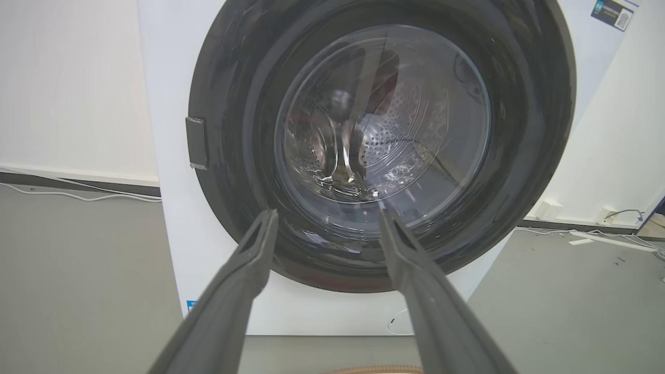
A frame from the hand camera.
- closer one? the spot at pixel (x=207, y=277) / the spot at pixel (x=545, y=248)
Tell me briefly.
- The spot at pixel (x=207, y=277), I think.
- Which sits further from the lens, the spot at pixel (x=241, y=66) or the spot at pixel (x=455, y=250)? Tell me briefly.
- Farther: the spot at pixel (x=455, y=250)
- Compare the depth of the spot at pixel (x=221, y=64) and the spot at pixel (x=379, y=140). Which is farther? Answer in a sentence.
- The spot at pixel (x=379, y=140) is farther.
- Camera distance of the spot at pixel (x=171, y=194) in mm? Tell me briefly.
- Estimated at 346 mm.
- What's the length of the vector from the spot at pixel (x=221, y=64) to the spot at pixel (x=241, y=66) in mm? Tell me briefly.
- About 20 mm, straight-line.
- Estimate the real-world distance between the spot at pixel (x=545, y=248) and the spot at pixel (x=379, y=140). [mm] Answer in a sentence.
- They're about 1019 mm apart.
